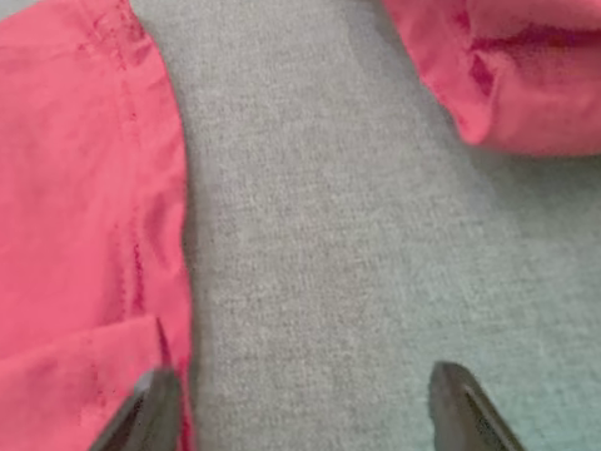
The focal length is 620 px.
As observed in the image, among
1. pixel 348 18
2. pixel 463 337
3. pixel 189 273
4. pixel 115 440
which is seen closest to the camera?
pixel 115 440

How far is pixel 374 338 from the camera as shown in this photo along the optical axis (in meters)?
0.122

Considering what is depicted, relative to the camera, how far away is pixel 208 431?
112 mm

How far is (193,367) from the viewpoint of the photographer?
122mm

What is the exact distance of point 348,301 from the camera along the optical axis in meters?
0.129

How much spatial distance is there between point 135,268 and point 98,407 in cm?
3.5

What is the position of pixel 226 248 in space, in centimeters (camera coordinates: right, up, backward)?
(-1.7, -0.6, -14.4)

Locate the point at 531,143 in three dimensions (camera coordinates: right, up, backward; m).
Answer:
(0.048, 0.016, -0.132)

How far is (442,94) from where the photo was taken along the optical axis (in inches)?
6.14

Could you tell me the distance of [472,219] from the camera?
0.142 meters

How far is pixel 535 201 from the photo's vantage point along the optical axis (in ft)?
0.472

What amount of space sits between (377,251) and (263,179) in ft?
0.125

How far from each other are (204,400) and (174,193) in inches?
2.13

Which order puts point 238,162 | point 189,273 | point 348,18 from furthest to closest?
point 348,18 → point 238,162 → point 189,273

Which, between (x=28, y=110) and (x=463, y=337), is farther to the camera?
(x=28, y=110)

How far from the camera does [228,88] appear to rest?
19.3 cm

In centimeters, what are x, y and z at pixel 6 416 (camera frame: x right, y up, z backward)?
(-5.4, -3.5, -10.8)

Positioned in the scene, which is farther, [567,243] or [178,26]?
[178,26]

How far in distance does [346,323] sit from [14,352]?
6.9cm

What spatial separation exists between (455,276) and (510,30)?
5.3cm

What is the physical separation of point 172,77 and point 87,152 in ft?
0.151

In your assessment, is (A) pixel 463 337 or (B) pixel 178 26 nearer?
(A) pixel 463 337

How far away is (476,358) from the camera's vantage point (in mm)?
117
